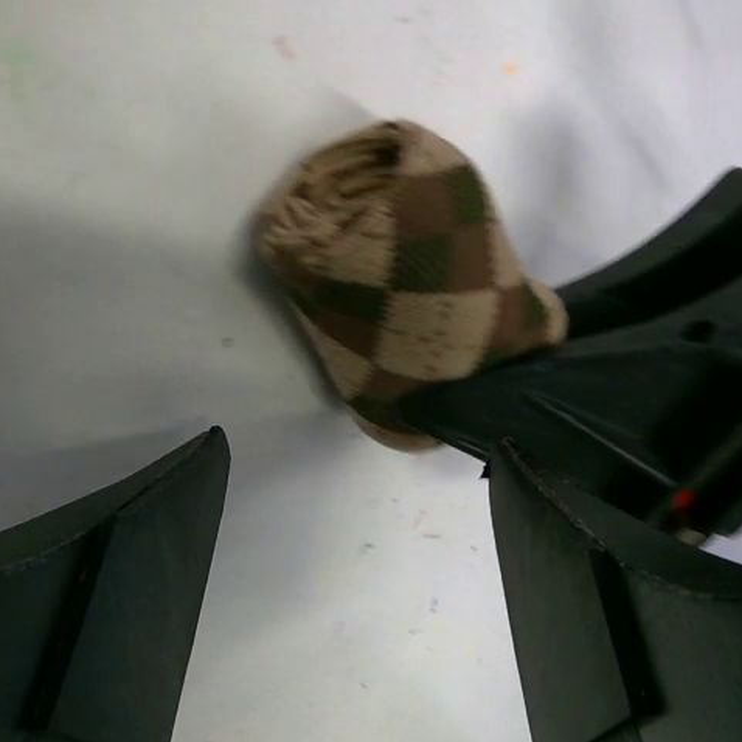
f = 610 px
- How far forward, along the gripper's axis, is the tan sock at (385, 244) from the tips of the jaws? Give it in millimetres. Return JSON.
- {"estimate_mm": 24}
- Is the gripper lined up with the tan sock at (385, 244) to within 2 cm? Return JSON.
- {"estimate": false}
